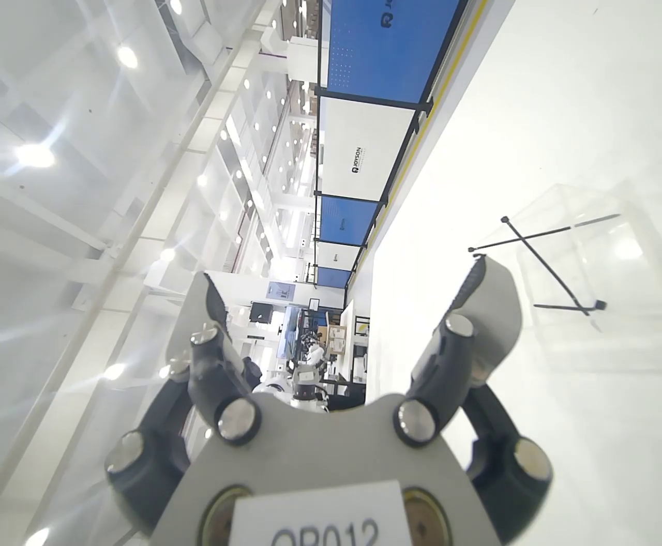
the spot at pixel <434, 196>-the spot at pixel <102, 505> closer to camera:
The spot at pixel <434, 196>.
front-most of the spot at pixel <423, 338>, the spot at pixel <435, 126>:
The spot at pixel <423, 338>.
viewer distance to the spot at pixel <572, 139>:
197 mm.
depth to the spot at pixel <337, 160>:
2873 mm.
the spot at pixel <459, 234> distance to camera:
348 mm.
